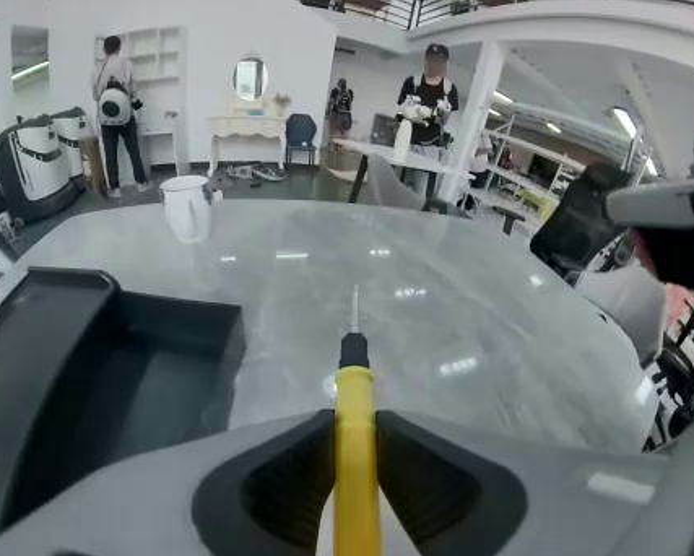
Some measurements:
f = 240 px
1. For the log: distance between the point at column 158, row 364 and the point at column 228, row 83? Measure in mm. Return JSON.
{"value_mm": 3688}
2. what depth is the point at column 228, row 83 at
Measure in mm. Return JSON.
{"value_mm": 2495}
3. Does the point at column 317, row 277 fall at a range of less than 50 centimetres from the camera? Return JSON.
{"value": true}
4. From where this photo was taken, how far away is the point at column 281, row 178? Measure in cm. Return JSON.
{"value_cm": 297.8}
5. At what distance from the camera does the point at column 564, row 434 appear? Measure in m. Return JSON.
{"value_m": 0.189}
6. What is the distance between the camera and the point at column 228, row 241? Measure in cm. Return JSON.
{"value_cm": 38.1}
